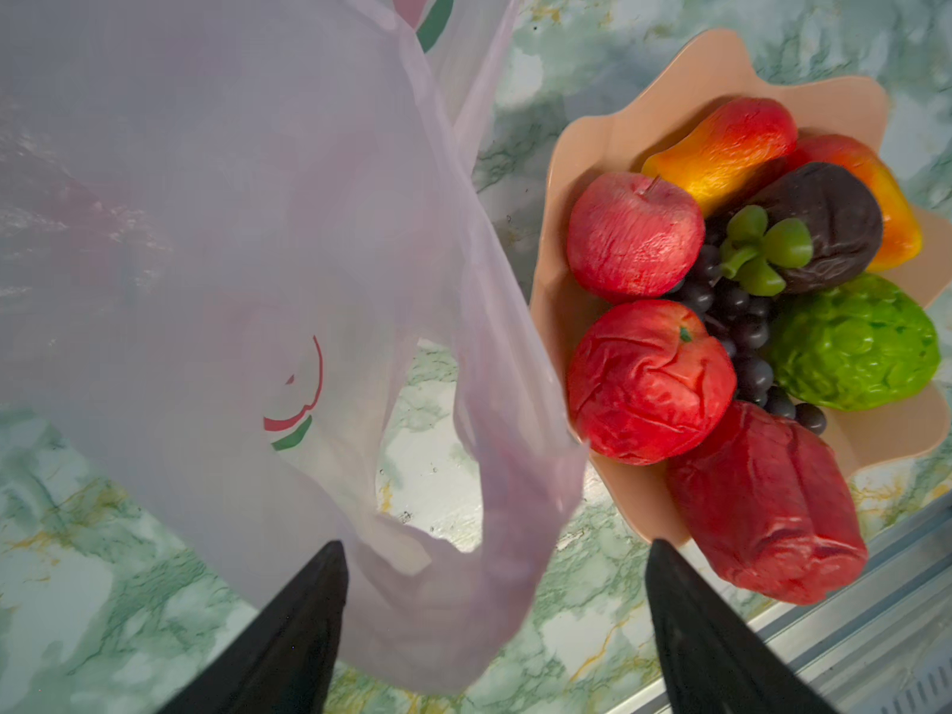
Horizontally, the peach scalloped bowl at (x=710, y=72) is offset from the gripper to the right.
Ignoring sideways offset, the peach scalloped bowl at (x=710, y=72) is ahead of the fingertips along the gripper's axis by 7.1 in.
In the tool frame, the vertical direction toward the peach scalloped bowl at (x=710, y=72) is up.
